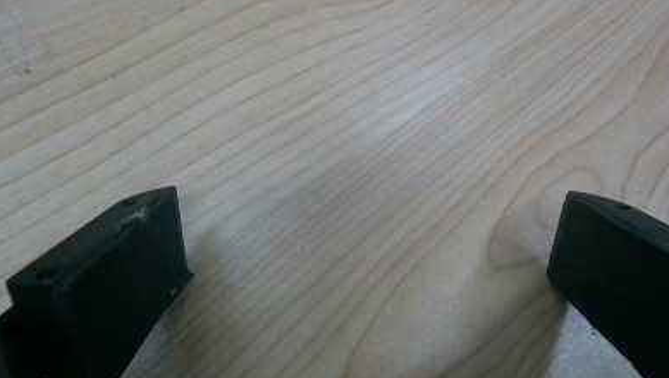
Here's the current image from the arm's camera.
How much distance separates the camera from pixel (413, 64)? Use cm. 12.5 centimetres
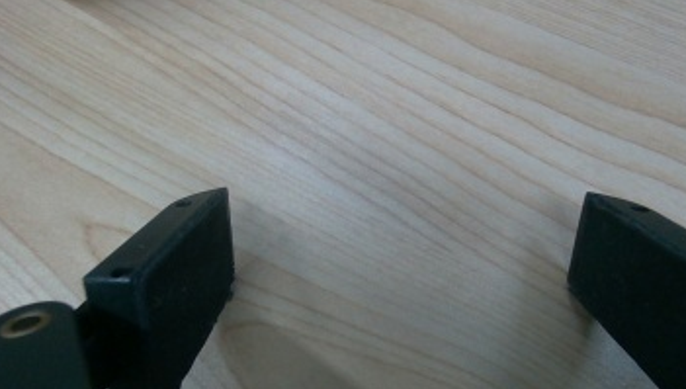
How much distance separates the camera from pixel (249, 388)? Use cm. 9.4 centimetres
